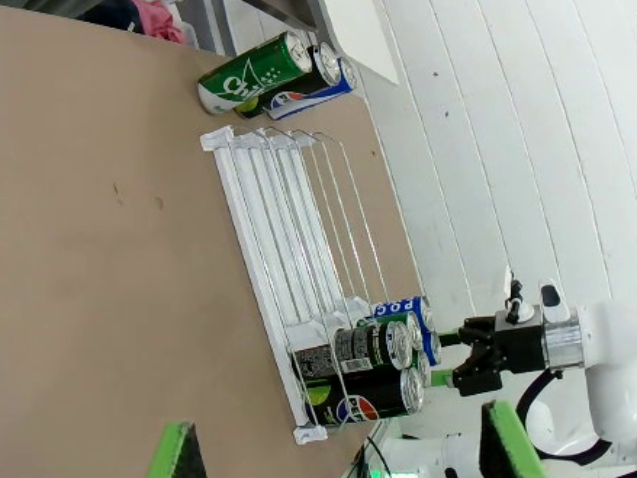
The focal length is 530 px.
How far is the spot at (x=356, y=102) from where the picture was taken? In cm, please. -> 113.9 centimetres
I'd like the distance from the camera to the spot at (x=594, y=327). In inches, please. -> 24.4 inches
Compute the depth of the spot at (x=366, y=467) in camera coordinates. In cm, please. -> 104.7 centimetres
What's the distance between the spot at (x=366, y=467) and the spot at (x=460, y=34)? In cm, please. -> 131.7 centimetres
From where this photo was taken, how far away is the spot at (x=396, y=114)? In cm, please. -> 171.1 centimetres
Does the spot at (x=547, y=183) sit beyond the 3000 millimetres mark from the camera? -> no
